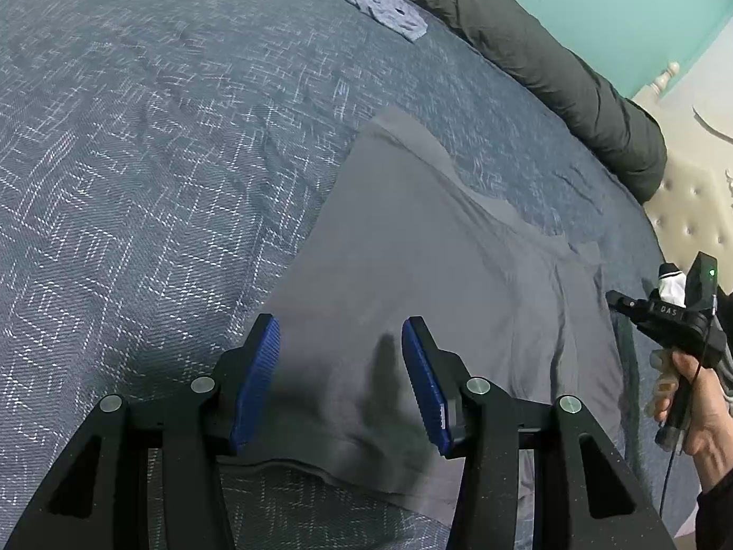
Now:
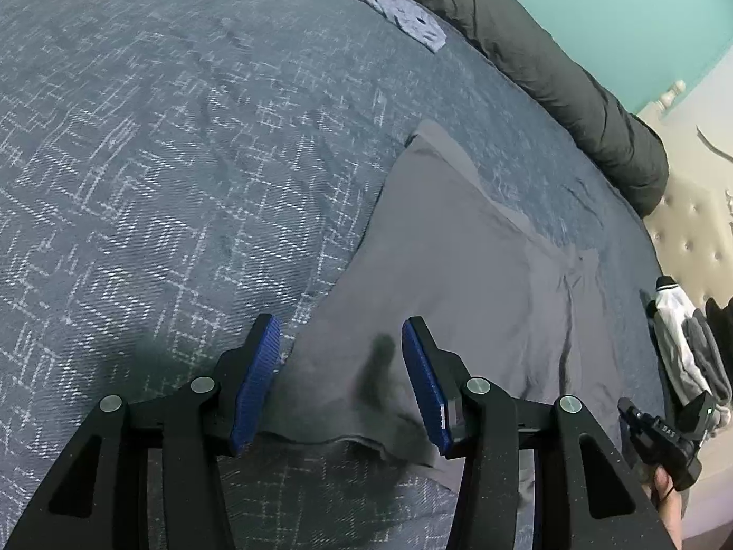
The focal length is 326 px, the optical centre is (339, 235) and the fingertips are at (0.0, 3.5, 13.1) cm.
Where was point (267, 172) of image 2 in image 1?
[200, 175]
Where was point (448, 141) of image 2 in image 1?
[415, 128]
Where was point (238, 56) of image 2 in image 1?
[187, 58]
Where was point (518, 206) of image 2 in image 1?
[502, 196]
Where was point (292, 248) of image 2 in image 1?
[222, 252]
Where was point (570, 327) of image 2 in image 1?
[563, 323]
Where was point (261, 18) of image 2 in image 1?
[220, 17]
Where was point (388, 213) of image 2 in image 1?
[339, 211]
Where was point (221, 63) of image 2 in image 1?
[167, 66]
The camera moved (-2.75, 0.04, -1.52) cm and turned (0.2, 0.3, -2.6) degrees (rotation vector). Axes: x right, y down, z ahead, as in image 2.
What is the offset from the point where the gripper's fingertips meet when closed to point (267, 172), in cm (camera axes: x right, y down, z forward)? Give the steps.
In image 1: (200, 175)
Lens distortion: too large to triangulate
Depth ≈ 15.2 cm
Right of the camera ≈ -3.5 cm
Down from the camera ≈ -3.0 cm
Offset = (right, down, depth) - fingertips = (-3.5, -3.0, 15.2) - (0.0, 3.5, 13.1) = (-3.5, -6.5, 2.1) cm
Between the fingers? no
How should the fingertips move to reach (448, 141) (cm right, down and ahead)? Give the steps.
In image 1: (415, 128)
Lens distortion: too large to triangulate
Depth ≈ 24.2 cm
Right of the camera ≈ 8.7 cm
Down from the camera ≈ -7.5 cm
Offset = (right, down, depth) - fingertips = (8.7, -7.5, 24.2) - (0.0, 3.5, 13.1) = (8.7, -11.0, 11.1) cm
Between the fingers? no
